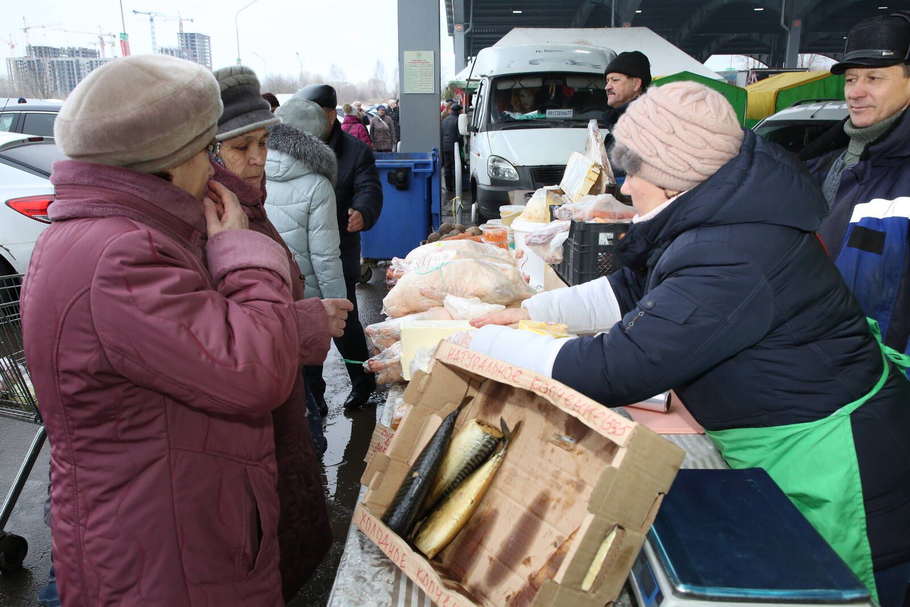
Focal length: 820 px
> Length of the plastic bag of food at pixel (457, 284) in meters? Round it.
Around 0.4 m.
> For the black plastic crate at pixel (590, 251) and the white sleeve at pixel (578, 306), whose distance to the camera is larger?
The black plastic crate.
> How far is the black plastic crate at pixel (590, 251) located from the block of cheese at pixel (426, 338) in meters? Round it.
Around 0.6 m.
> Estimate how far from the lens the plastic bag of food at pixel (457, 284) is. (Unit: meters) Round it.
Around 2.2 m.
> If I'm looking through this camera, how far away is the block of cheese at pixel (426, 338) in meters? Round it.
Around 1.9 m.
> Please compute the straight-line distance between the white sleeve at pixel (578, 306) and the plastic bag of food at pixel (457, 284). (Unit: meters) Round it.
Around 0.6 m.
